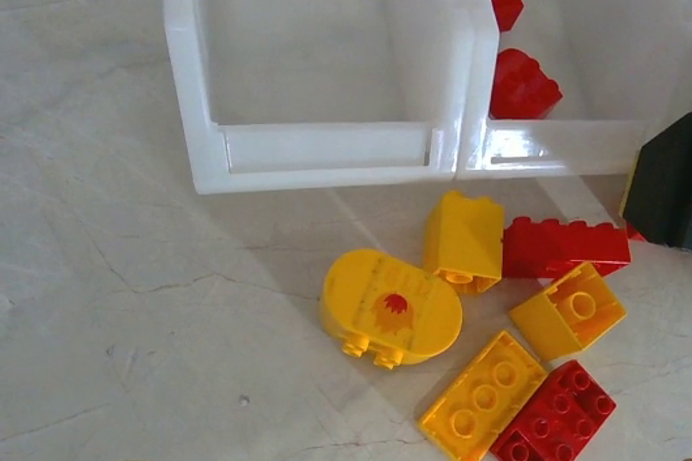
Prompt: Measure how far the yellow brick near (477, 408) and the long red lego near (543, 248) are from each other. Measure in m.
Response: 0.084

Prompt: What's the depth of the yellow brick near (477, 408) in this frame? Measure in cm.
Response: 24.3

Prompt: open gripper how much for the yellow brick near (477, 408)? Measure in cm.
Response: 3.3

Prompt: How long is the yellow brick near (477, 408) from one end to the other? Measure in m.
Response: 0.064

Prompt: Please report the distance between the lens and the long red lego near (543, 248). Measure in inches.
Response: 10.0

